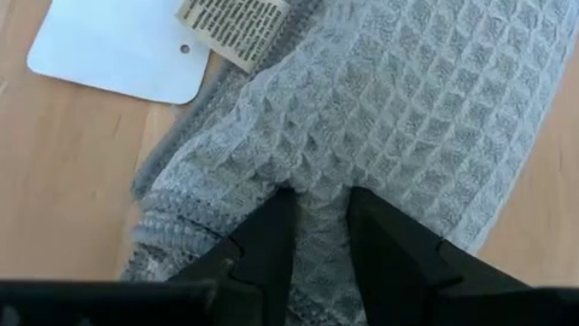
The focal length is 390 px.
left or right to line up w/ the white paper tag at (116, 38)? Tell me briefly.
For the white paper tag at (116, 38), it's left.
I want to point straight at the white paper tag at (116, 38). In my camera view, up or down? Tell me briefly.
Up, toward the white paper tag at (116, 38).
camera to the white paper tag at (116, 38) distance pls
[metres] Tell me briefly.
0.10 meters, roughly.
